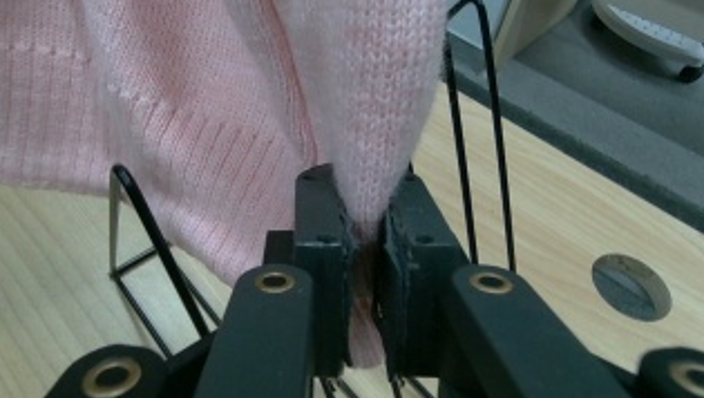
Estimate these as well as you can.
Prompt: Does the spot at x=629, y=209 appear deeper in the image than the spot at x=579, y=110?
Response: No

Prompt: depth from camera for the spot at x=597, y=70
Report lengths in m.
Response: The estimated depth of the spot at x=597, y=70 from the camera is 1.57 metres.

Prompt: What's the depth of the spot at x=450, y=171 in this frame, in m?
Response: The distance between the lens and the spot at x=450, y=171 is 0.38 metres.

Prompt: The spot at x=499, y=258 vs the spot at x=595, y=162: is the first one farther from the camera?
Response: No

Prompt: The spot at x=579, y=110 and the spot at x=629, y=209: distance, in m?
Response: distance from the spot at x=579, y=110 to the spot at x=629, y=209 is roughly 1.16 metres

